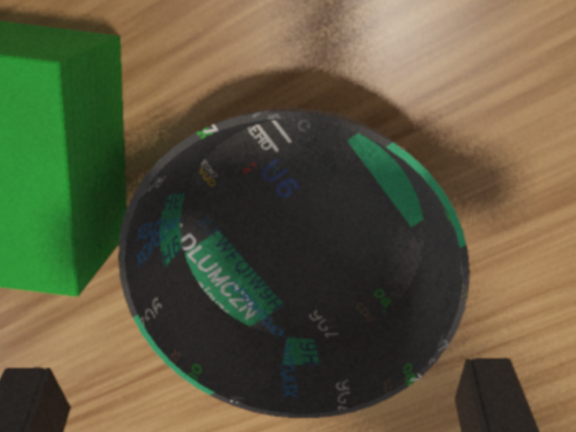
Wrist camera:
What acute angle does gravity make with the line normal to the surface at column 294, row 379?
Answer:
About 75 degrees.
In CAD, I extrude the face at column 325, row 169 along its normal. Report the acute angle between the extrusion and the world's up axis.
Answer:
About 0 degrees.
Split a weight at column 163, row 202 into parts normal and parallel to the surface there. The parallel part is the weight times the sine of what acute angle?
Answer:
About 73 degrees.
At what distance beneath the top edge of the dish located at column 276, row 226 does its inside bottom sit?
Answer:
About 3 cm.
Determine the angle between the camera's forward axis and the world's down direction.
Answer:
About 25 degrees.
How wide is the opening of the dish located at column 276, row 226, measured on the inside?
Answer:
About 10 cm.
